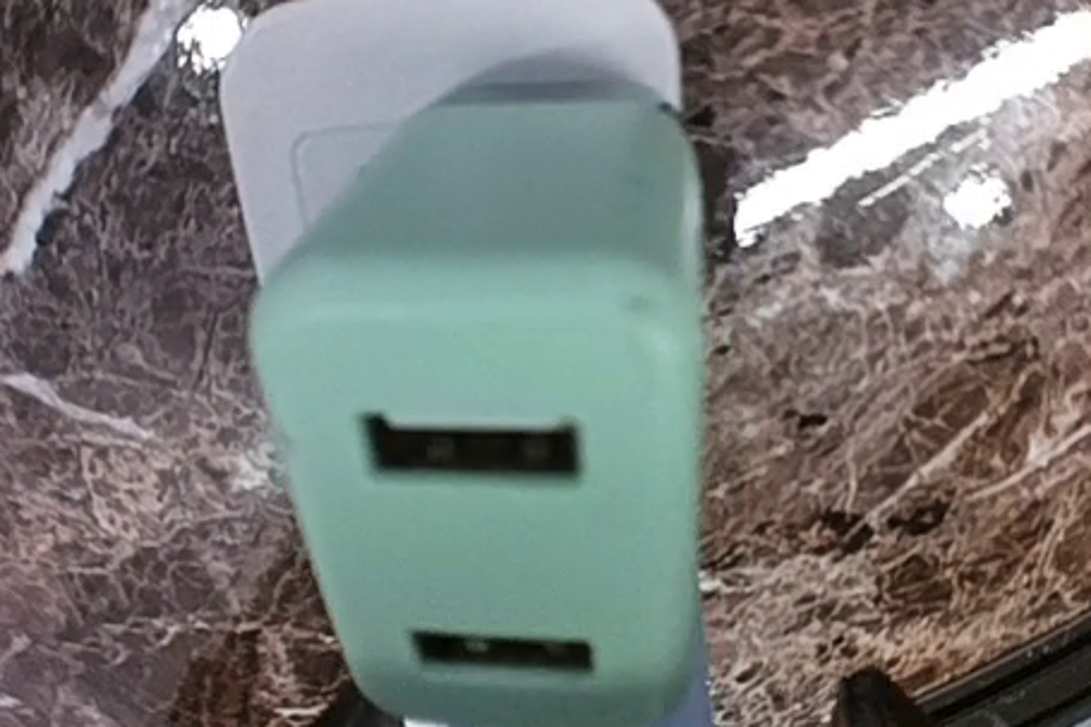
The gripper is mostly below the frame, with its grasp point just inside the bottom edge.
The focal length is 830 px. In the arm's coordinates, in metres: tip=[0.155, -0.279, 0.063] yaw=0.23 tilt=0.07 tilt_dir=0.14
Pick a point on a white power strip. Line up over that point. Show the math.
White power strip: at (332, 68)
Going straight down, the gripper lands at: (602, 472)
Offset right in the picture ≈ -0.028 m
Offset up in the picture ≈ 0.075 m
Picture right, in the arm's axes = (cos(yaw), sin(yaw)) = (cos(0.23), sin(0.23)) = (0.974, 0.228)
Picture up, in the arm's axes = (-sin(yaw), cos(yaw)) = (-0.228, 0.974)
Move = offset right · picture right + offset up · picture up = -0.028 · (0.974, 0.228) + 0.075 · (-0.228, 0.974) = (-0.044, 0.067) m
Target = tip + move = (0.155, -0.279) + (-0.044, 0.067) = (0.111, -0.212) m
Distance to move = √((-0.044)² + 0.067²) = 0.080 m
Lined up to begin with (within 0.02 m)? 0.080 ≥ 0.02, so no
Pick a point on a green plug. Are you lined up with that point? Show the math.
Green plug: at (475, 339)
Going straight down, the gripper lands at: (602, 472)
Offset right in the picture ≈ -0.010 m
Offset up in the picture ≈ 0.068 m
Picture right, in the arm's axes = (cos(yaw), sin(yaw)) = (cos(0.23), sin(0.23)) = (0.974, 0.228)
Picture up, in the arm's axes = (-sin(yaw), cos(yaw)) = (-0.228, 0.974)
Move = offset right · picture right + offset up · picture up = -0.010 · (0.974, 0.228) + 0.068 · (-0.228, 0.974) = (-0.025, 0.064) m
Target = tip + move = (0.155, -0.279) + (-0.025, 0.064) = (0.130, -0.215) m
Distance to move = √((-0.025)² + 0.064²) = 0.069 m
Lined up (within 0.02 m)? 0.069 ≥ 0.02, so no
